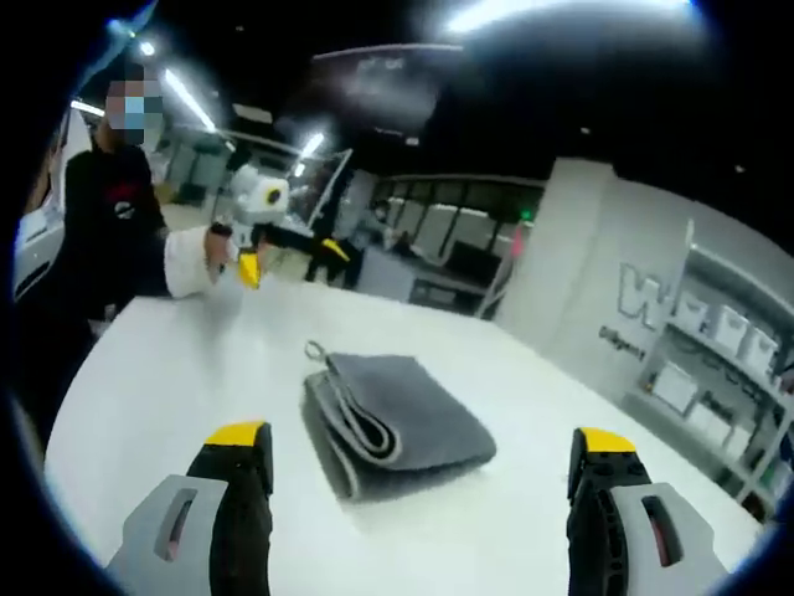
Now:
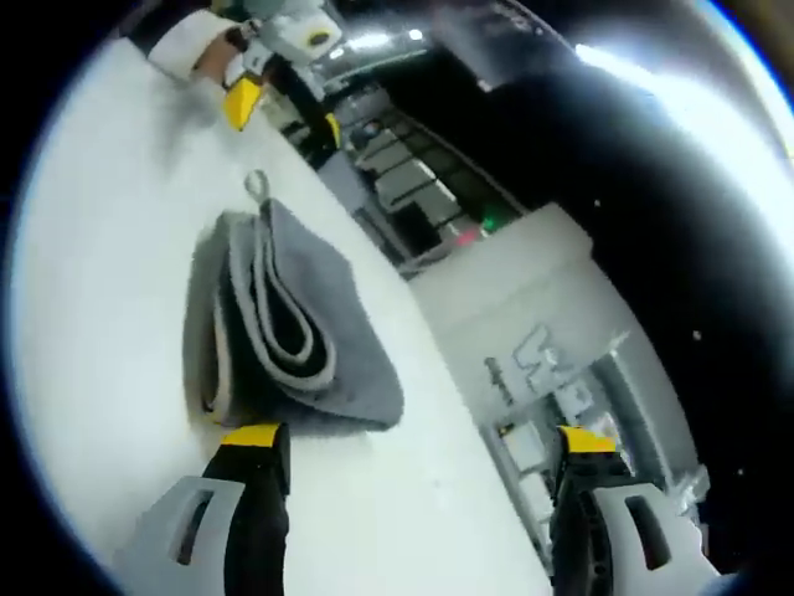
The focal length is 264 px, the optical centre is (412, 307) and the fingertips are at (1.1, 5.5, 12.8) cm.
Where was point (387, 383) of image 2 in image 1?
[467, 426]
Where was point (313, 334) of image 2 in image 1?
[385, 430]
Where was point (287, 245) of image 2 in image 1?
[356, 375]
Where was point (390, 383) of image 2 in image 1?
[470, 425]
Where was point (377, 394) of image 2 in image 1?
[457, 439]
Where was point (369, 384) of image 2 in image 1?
[448, 435]
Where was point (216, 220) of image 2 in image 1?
[304, 387]
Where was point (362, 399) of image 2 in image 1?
[444, 449]
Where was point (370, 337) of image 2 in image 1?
[444, 398]
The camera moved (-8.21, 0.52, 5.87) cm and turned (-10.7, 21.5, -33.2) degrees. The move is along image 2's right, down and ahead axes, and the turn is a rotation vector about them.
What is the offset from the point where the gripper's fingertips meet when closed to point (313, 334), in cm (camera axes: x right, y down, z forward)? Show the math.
Match in image 1: (385, 430)
Lens distortion: too large to triangulate
Depth by eye ≈ 12.0 cm
Right of the camera ≈ -4.8 cm
Down from the camera ≈ 1.3 cm
Offset = (right, down, depth) − fingertips = (-4.8, 1.3, 12.0) − (1.1, 5.5, 12.8) = (-5.9, -4.2, -0.8) cm
If I closed now, would that point be between the fingertips? no
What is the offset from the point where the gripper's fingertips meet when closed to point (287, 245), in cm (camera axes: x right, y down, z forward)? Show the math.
Match in image 1: (356, 375)
Lens distortion: too large to triangulate
Depth by eye ≈ 18.1 cm
Right of the camera ≈ -9.6 cm
Down from the camera ≈ -4.8 cm
Offset = (right, down, depth) − fingertips = (-9.6, -4.8, 18.1) − (1.1, 5.5, 12.8) = (-10.7, -10.3, 5.3) cm
If I closed now, would that point be between the fingertips? no
